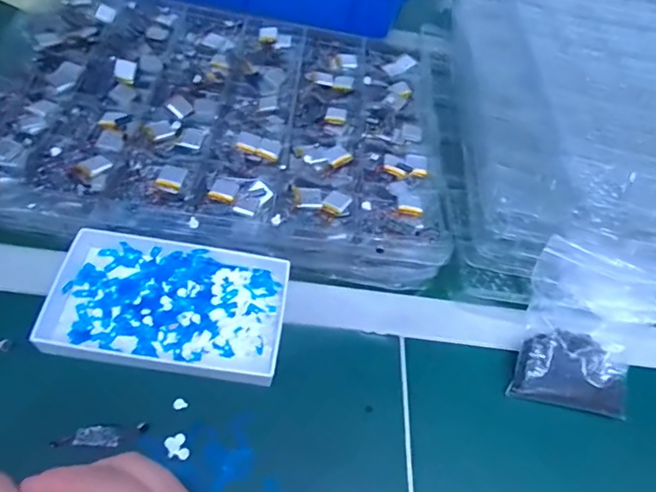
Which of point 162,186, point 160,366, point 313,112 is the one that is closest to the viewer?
point 160,366

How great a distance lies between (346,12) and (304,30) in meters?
0.151

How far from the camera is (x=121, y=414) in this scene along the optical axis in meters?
0.337

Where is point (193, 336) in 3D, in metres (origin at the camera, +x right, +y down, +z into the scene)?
(-0.107, 0.072, 0.378)

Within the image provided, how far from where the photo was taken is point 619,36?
58.7 centimetres

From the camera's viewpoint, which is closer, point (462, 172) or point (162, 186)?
point (162, 186)

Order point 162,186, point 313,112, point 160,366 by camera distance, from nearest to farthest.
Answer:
point 160,366 → point 162,186 → point 313,112

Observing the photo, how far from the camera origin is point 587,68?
0.517 m

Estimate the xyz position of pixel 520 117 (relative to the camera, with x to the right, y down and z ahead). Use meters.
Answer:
(0.188, -0.126, 0.470)

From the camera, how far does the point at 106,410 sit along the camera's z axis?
0.335 m

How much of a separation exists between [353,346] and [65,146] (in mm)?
312

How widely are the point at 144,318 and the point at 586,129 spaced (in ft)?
1.422

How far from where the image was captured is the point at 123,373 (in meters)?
0.346

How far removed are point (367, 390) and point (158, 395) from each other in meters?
0.159

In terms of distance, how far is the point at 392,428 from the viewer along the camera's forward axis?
1.214 ft

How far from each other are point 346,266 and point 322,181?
0.265ft

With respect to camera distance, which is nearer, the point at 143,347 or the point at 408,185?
the point at 143,347

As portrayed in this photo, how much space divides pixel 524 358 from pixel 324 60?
1.250 ft

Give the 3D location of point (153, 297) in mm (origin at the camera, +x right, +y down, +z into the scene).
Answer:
(-144, 42, 387)

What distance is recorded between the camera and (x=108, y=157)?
40.7 cm

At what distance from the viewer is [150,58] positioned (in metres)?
0.498

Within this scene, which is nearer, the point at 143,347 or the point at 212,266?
the point at 143,347

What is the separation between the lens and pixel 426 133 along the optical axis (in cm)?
49.1
